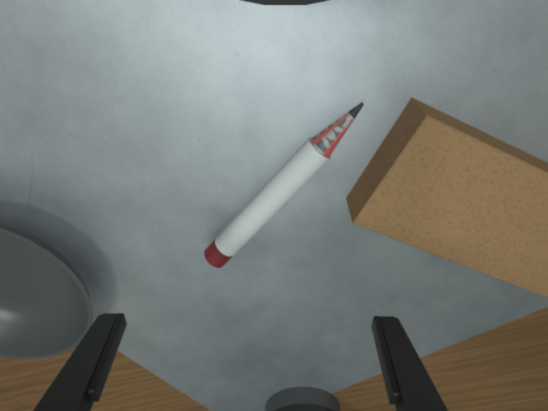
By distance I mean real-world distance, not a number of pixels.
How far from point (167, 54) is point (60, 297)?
0.188 meters

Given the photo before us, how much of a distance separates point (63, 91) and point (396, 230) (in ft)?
0.610

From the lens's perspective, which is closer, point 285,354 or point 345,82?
point 345,82

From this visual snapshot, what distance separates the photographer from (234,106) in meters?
0.203

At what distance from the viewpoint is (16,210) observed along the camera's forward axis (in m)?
0.240

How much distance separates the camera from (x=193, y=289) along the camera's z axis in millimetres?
276

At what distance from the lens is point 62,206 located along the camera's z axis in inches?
9.37

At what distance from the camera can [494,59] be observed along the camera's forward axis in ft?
0.618

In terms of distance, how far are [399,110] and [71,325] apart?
9.97 inches

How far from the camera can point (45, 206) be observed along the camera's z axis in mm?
238

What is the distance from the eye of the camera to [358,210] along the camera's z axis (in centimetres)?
21.0

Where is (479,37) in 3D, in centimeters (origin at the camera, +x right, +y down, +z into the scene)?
(9.5, -7.8, 18.3)

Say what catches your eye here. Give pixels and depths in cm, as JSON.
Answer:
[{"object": "box", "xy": [458, 197], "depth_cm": 20.1}, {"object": "marker", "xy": [278, 190], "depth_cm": 21.3}, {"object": "bowl", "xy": [38, 298], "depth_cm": 27.6}]

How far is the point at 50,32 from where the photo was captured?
0.603 feet

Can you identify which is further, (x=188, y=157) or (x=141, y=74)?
(x=188, y=157)

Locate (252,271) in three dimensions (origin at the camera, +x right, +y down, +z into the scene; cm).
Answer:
(-1.5, 4.5, 26.6)

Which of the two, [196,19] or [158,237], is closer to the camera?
[196,19]

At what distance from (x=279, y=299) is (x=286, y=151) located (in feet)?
0.378
